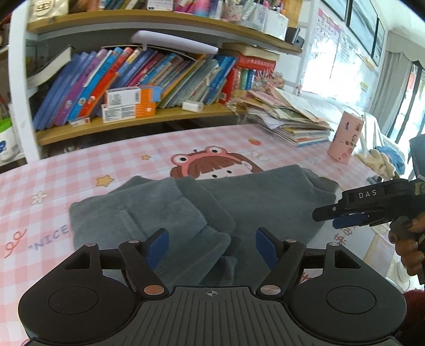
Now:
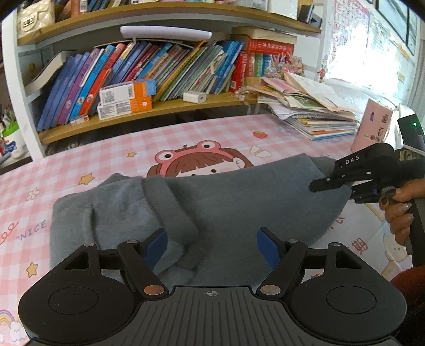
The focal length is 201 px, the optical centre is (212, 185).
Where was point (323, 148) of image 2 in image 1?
[306, 153]
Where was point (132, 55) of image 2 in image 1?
[138, 60]
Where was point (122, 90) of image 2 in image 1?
[129, 94]
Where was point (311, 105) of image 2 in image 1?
[296, 117]
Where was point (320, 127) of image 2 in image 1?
[302, 135]
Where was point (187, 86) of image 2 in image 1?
[185, 95]
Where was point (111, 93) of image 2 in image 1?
[119, 96]
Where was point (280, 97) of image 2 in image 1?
[269, 109]
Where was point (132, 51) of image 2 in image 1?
[139, 57]
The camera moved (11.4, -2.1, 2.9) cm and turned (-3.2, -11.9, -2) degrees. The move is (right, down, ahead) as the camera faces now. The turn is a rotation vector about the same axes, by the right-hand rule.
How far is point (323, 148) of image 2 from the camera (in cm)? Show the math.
In image 1: (306, 153)
Lens distortion: too large to triangulate
Depth ≈ 43.7 cm
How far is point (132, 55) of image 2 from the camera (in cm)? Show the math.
In image 1: (138, 60)
Lens distortion: too large to triangulate
Depth ≈ 40.2 cm
